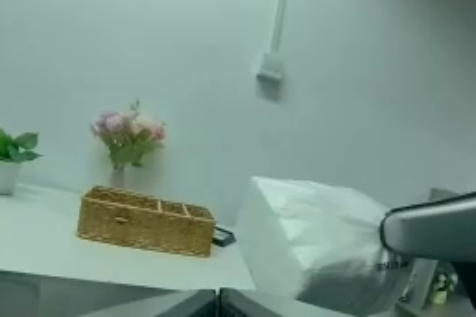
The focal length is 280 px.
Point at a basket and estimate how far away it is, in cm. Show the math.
Pixel: (113, 216)
Edges: (80, 210), (212, 234)
Size in the image = sqrt((212 - 80)^2 + (234 - 210)^2) = 134 px
Actual size: about 30.5 cm
Distance from the camera = focal length * actual size / size in the image = 280 * 30.5 / 134 = 63.7 cm
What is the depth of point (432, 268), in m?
1.171
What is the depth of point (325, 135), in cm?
111.4
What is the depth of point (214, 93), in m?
1.003
